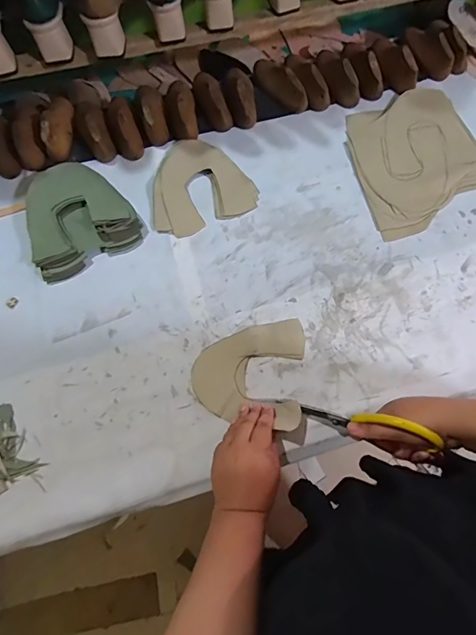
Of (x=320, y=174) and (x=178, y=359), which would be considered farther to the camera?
(x=320, y=174)

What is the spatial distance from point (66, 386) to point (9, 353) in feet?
0.358

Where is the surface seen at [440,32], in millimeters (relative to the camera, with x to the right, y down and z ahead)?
(376, -526, 716)

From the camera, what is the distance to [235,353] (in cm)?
60.9

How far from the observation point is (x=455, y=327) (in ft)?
1.956

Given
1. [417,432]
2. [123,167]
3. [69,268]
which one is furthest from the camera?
[123,167]

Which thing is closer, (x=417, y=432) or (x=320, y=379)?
(x=417, y=432)

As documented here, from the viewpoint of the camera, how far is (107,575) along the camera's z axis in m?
1.256

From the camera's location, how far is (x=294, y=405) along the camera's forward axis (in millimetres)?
562

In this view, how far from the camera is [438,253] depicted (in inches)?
25.00

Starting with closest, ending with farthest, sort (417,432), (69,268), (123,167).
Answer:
(417,432) → (69,268) → (123,167)

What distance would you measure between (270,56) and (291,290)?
69.0 centimetres

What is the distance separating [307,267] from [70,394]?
402mm

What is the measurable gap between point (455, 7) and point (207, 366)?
0.860 meters

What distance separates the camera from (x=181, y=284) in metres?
0.654

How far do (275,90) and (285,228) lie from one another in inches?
10.67

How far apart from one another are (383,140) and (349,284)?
0.937 ft

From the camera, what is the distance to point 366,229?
661 millimetres

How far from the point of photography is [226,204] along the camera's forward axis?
2.276 ft

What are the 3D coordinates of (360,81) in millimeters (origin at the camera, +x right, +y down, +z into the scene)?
(221, -424, 708)

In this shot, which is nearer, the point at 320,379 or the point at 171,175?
the point at 320,379

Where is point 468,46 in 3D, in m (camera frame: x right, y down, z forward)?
(0.435, -0.510, 0.728)

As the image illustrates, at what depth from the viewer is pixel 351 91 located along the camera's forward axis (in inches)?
28.04
